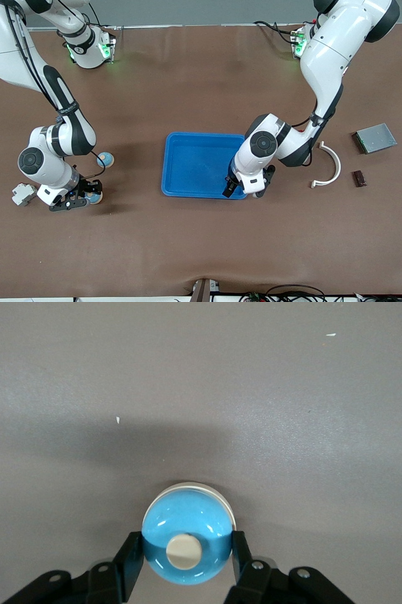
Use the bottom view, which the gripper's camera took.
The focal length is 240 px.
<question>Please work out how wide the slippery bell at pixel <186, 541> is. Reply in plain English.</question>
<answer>5.3 centimeters wide.</answer>
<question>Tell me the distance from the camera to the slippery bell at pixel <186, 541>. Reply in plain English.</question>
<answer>About 13.2 centimeters from the camera.</answer>
